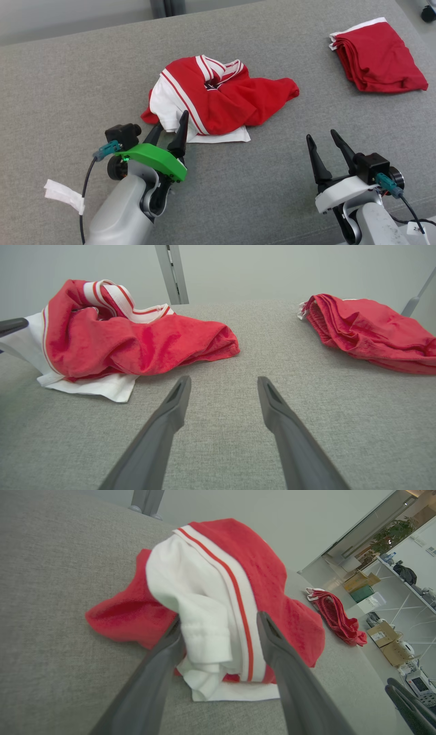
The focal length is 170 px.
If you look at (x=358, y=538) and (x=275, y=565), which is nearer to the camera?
(x=275, y=565)

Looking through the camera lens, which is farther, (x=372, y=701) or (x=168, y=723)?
(x=372, y=701)

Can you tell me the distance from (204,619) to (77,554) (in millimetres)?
145

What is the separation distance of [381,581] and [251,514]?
3.434 m

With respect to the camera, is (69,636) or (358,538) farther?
(358,538)

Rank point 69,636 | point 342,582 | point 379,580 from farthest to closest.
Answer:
point 342,582, point 379,580, point 69,636

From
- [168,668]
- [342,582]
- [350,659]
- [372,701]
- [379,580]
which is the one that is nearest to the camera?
[168,668]

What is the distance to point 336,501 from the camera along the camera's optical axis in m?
0.711

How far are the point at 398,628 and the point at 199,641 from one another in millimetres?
3755

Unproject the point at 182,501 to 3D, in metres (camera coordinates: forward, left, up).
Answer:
(0.518, 0.113, 0.334)

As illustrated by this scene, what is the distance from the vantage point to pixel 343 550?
3487 millimetres

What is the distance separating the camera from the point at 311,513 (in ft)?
2.377

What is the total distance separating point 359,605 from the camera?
2718 millimetres

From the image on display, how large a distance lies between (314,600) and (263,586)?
335mm

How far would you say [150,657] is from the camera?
69mm

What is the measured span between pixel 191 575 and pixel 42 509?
0.181m

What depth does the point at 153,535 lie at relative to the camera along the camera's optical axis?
228mm

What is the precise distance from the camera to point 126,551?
0.178 meters

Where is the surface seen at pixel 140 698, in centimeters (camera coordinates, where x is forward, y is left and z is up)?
(5.7, 2.8, -3.2)

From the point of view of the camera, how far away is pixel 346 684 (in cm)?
27.3

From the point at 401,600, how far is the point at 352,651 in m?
3.394

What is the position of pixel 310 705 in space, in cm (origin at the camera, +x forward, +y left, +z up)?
(5.5, -3.1, -3.3)

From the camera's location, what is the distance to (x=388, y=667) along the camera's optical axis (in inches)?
70.56
